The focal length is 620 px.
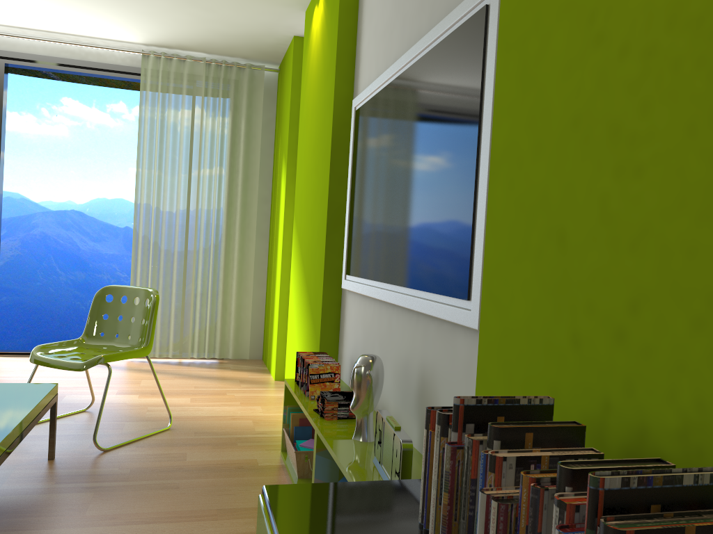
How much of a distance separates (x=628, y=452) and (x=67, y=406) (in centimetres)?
354

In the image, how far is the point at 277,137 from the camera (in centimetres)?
535

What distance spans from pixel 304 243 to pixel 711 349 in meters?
3.08

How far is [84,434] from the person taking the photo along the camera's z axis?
3.18m

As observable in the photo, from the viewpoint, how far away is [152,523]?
7.34 feet

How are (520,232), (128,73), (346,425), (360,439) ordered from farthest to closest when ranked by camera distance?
(128,73)
(346,425)
(360,439)
(520,232)

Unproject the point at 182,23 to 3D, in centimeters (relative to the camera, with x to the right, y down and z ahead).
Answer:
(-129, -180, 457)

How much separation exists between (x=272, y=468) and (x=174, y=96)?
351cm

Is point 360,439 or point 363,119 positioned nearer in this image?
point 360,439

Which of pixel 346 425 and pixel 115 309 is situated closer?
pixel 346 425

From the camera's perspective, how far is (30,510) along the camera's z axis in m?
2.28

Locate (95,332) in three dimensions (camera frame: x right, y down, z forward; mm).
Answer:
(-1471, 366, 3475)

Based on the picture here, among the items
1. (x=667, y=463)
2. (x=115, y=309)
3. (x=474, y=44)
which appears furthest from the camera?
(x=115, y=309)

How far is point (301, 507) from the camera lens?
1.06 metres

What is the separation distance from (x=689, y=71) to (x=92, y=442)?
3063 mm

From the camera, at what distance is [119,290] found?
350 centimetres

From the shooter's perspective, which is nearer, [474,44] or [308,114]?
[474,44]

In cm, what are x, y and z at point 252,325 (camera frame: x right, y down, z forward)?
(-94, 52, 557)

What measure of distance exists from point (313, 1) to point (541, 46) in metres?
3.00

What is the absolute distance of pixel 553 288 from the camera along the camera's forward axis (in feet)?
3.77

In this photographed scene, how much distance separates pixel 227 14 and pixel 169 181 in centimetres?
152

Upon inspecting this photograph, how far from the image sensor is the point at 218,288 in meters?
5.38

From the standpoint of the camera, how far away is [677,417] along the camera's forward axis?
2.76 ft
